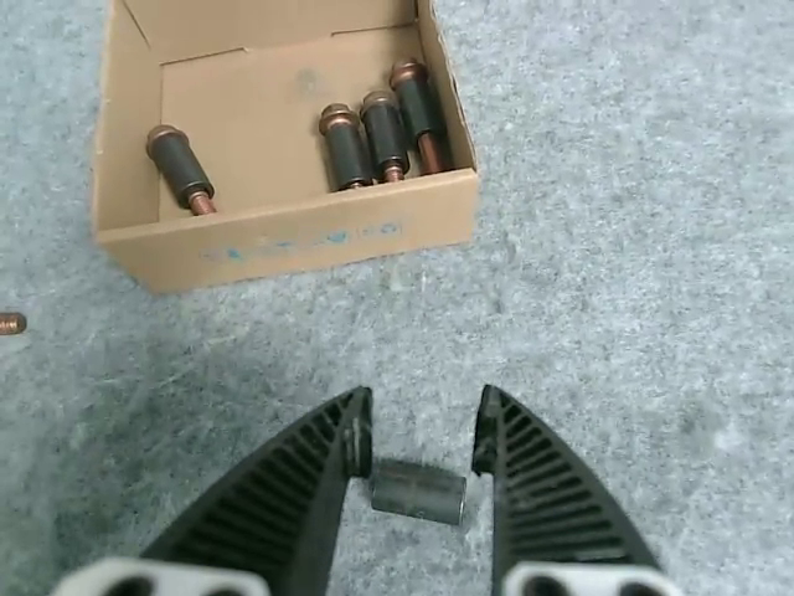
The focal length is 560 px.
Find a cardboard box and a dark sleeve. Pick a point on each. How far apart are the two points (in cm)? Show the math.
Cardboard box: at (284, 242), depth ≈ 23.6 cm
Dark sleeve: at (421, 491), depth ≈ 20.7 cm
Gap in the image plane ≈ 11.1 cm
Depth gap = 23.6 - 20.7 = 2.9 cm
Straight-line distance = √(gap in the image plane² + depth gap²) = √(11.1² + 2.9²) = 11.5 cm
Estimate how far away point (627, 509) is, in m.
0.212
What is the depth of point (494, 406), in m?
0.126
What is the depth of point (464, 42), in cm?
31.8
